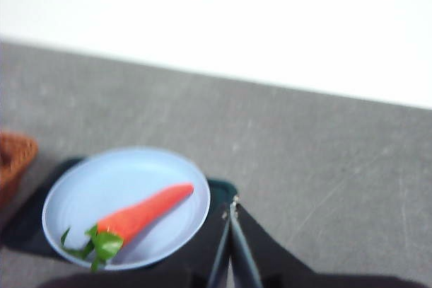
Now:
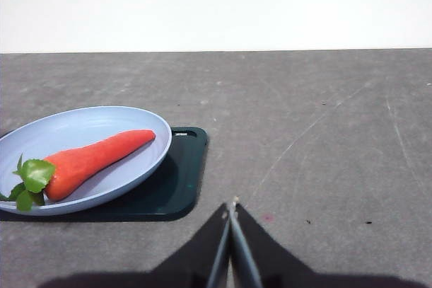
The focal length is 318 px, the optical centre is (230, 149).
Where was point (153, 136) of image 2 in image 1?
[192, 189]
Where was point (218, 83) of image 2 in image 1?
[249, 124]
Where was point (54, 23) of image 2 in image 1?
[101, 30]
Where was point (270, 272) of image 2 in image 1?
on the gripper
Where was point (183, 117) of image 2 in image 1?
[216, 164]
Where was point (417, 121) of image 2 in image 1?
[423, 206]
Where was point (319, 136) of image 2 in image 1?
[334, 209]
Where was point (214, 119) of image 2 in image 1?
[244, 172]
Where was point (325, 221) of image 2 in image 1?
out of view
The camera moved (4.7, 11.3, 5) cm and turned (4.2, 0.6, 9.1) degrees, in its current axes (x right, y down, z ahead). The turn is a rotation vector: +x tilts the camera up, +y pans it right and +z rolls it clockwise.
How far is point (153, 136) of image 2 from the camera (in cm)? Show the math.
Same point in image 1: (192, 189)
Lens distortion: small
Without the rotation = (192, 189) rotated by (-4.2, -0.6, -9.1) degrees = (197, 219)
Disparity in y = 219 - 136 = 83 px
Pixels from centre = 219 - 149 = 70 px
Depth = (focal length * move down - pixels from centre * move ahead) / disparity = (318 * 11.3 - 70 * 5) / 83 = (3593.4 - 350) / 83 = 3243.4 / 83 = 39.1 cm
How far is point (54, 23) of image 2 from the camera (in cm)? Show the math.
Same point in image 1: (101, 30)
Lens distortion: small
Without the rotation = (101, 30) rotated by (-4.2, -0.6, -9.1) degrees = (85, 77)
Disparity in y = 77 - 23 = 54 px
Pixels from centre = 77 - 149 = -72 px
Depth = (focal length * move down - pixels from centre * move ahead) / disparity = (318 * 11.3 - (-72) * 5) / 54 = (3593.4 - (-360)) / 54 = 3953.4 / 54 = 73.2 cm
